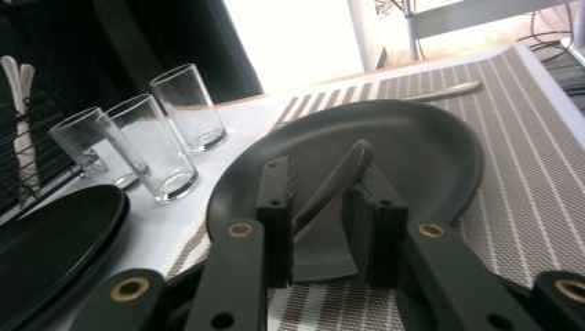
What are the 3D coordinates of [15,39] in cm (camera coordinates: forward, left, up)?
(104.8, 96.7, 44.1)

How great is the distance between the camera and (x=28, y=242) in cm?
33.3

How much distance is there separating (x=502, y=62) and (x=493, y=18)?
1601mm

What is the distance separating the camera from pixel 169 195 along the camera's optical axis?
1.091 feet

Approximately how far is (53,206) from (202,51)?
1.423 meters

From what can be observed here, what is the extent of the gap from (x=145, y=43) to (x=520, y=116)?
5.535 ft

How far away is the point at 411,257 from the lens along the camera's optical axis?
6.7 centimetres

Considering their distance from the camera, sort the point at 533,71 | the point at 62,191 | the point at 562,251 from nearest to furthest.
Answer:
the point at 562,251 < the point at 533,71 < the point at 62,191

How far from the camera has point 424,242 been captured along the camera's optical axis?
0.216ft

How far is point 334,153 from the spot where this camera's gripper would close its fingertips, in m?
0.178

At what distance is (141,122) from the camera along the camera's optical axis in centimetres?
29.2

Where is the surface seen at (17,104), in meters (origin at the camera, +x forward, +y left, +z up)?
(0.449, 0.413, 0.091)

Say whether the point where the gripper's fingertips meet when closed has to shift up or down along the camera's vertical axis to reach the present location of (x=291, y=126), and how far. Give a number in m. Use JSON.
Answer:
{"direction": "up", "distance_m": 0.048}

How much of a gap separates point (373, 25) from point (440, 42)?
0.583m

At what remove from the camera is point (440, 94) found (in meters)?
0.315

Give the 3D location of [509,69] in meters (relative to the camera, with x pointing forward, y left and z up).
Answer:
(0.313, -0.230, 0.100)

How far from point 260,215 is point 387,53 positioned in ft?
8.690

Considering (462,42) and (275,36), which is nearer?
(275,36)

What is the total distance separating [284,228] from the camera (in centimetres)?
7.8

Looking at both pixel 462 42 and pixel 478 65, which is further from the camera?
pixel 462 42

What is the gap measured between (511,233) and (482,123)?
0.405 feet

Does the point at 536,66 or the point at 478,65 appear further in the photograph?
the point at 478,65

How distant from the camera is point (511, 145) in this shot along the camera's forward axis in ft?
0.734

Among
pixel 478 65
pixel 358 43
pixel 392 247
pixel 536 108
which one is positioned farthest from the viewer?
pixel 358 43

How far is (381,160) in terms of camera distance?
250 mm

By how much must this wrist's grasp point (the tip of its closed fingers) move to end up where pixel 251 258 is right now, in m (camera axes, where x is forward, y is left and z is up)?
(-0.051, 0.017, -0.013)

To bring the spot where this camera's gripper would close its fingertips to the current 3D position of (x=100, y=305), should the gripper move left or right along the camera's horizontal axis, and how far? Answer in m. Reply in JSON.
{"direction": "left", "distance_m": 0.042}
